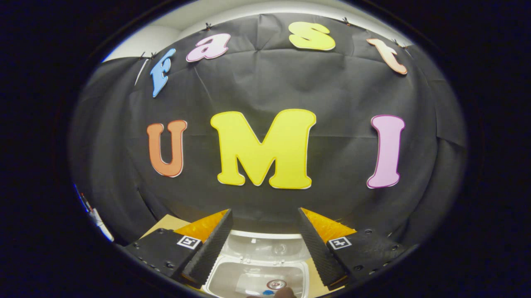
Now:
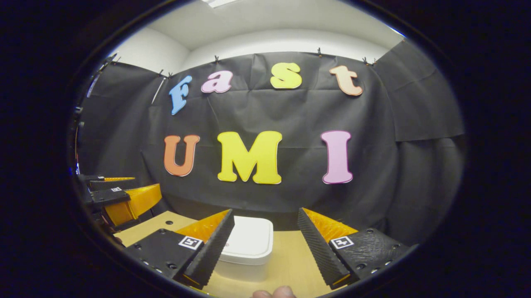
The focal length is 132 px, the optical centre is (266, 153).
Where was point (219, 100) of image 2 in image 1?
[210, 68]
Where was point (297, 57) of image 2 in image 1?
[320, 20]
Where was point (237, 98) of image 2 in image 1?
[237, 61]
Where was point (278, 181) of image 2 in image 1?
[307, 185]
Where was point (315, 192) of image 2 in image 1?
[355, 199]
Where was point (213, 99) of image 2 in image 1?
[202, 68]
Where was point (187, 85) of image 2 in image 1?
[169, 59]
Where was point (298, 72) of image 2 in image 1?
[327, 33]
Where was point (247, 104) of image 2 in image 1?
[255, 68]
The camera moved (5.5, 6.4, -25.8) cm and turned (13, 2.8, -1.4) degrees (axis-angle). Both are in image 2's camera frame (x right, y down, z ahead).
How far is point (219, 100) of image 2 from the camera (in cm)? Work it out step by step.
Match in image 1: (210, 68)
Lens distortion: too large to triangulate
Estimated depth ≈ 72.6 cm
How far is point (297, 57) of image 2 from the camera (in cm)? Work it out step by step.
Match in image 1: (320, 20)
Lens distortion: too large to triangulate
Estimated depth ≈ 69.3 cm
